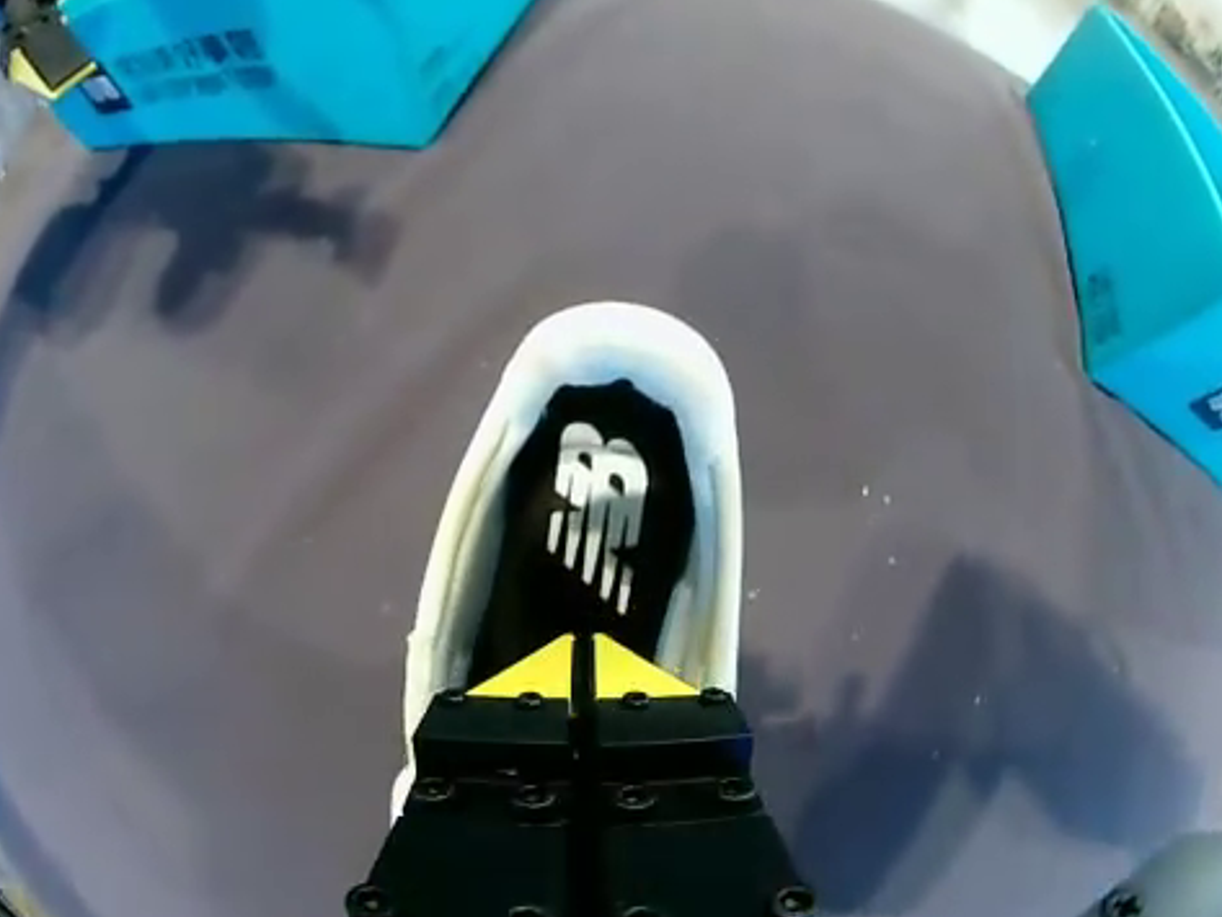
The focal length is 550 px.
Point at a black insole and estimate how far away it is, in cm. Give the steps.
Location: (598, 499)
Endpoints: (505, 524), (685, 560)
Size in the image = √((685 − 505)² + (560 − 524)²) = 184 px
Physical size ≈ 4.3 cm
Distance from the camera = focal length × physical size / size in the image = 550 × 4.3 / 184 = 12.9 cm
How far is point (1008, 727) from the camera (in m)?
0.181
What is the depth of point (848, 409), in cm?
21.7
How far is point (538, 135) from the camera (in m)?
0.250
